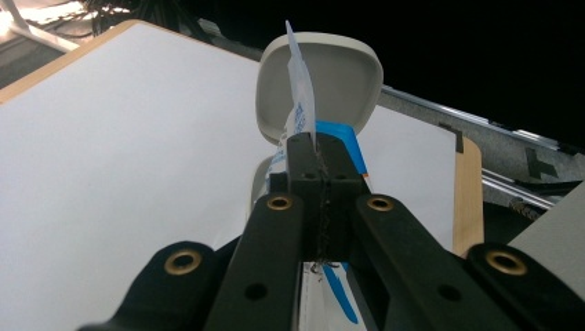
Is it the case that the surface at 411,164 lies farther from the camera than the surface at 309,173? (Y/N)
Y
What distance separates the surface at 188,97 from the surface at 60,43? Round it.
142 centimetres
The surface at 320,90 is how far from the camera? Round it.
19 centimetres
